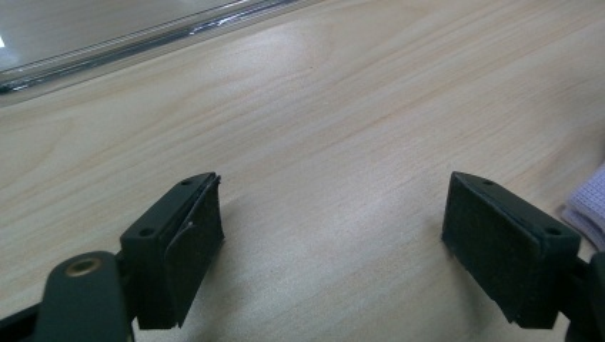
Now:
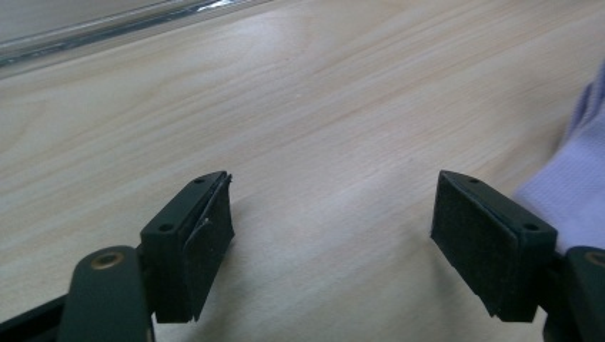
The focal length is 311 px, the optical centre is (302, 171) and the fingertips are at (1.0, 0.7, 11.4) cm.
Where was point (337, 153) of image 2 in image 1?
[370, 160]
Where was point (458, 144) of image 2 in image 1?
[499, 147]
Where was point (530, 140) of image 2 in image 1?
[577, 140]
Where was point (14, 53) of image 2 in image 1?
[42, 73]
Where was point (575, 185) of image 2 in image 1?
out of view
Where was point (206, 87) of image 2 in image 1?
[231, 98]
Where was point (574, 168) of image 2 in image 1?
out of view
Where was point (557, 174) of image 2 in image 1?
out of view
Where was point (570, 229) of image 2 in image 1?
out of view
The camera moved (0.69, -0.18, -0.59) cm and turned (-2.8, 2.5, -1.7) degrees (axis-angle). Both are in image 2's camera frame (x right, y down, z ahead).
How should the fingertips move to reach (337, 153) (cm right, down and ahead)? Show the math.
In image 1: (370, 160)
Lens distortion: small
Corrected for the turn = (370, 160) rotated by (2.8, -2.5, 1.7) degrees = (357, 147)
Disparity in x = 357 - 337 = 20 px
Pixels from centre = 357 - 302 = 55 px
Depth = (focal length · move right - pixels from centre · move ahead) / disparity = (311 · 0.69 - 55 · (-0.59)) / 20 = (214.59 - (-32.45)) / 20 = 247.04 / 20 = 12.4 cm
Right of the camera = (x - centre x) · depth / focal length = (337 - 302) · 12.4 / 311 = 1.4 cm
Down from the camera = (y - centre y) · depth / focal length = (153 - 171) · 12.4 / 311 = -0.7 cm
Offset = (right, down, depth) - fingertips = (1.4, -0.7, 12.4) - (1.0, 0.7, 11.4) = (0.4, -1.4, 1.0) cm
Between the fingers? maybe
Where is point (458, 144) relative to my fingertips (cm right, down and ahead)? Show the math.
In image 1: (499, 147)
Lens distortion: small
Corrected for the turn = (499, 147) rotated by (2.8, -2.5, 1.7) degrees = (482, 138)
Disparity in x = 482 - 458 = 24 px
Pixels from centre = 482 - 302 = 180 px
Depth = (focal length · move right - pixels from centre · move ahead) / disparity = (311 · 0.69 - 180 · (-0.59)) / 24 = (214.59 - (-106.2)) / 24 = 320.79 / 24 = 13.4 cm
Right of the camera = (x - centre x) · depth / focal length = (458 - 302) · 13.4 / 311 = 6.7 cm
Down from the camera = (y - centre y) · depth / focal length = (144 - 171) · 13.4 / 311 = -1.2 cm
Offset = (right, down, depth) - fingertips = (6.7, -1.2, 13.4) - (1.0, 0.7, 11.4) = (5.7, -1.9, 2.0) cm
Between the fingers? no
